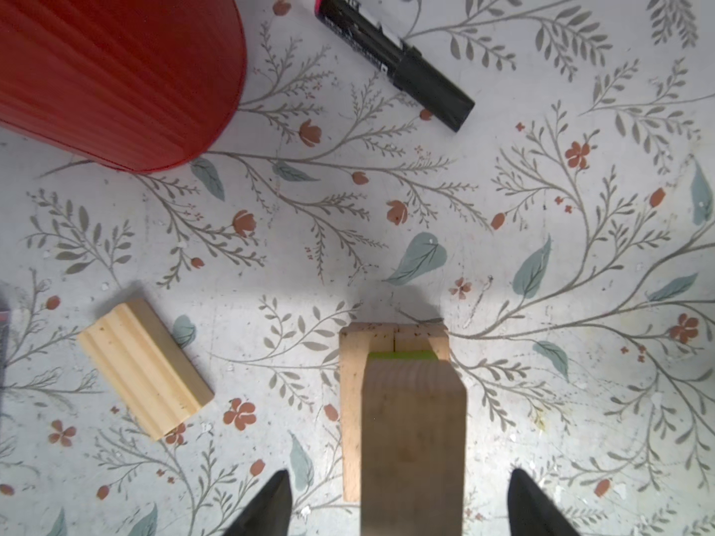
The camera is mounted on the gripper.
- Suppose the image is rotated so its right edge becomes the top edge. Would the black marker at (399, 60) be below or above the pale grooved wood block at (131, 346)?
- Above
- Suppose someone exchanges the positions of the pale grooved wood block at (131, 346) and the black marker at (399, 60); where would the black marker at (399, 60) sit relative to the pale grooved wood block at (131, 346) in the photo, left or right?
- Left
